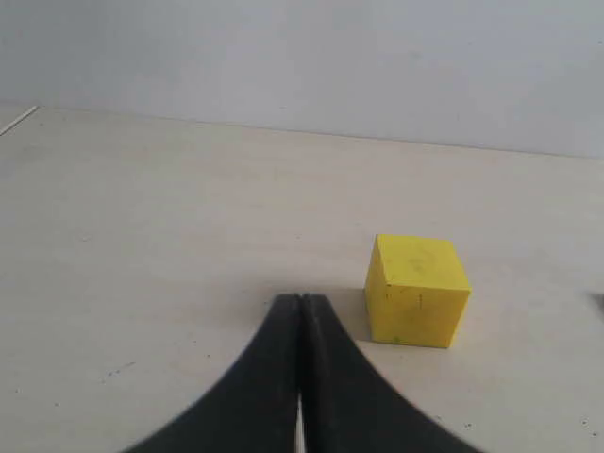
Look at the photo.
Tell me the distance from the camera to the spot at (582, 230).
19.6 inches
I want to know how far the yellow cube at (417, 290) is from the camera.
12.9 inches
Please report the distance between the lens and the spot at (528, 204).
21.2 inches
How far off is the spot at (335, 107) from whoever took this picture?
24.9 inches
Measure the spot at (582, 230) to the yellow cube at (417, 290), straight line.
10.9 inches
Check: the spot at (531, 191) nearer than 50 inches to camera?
Yes
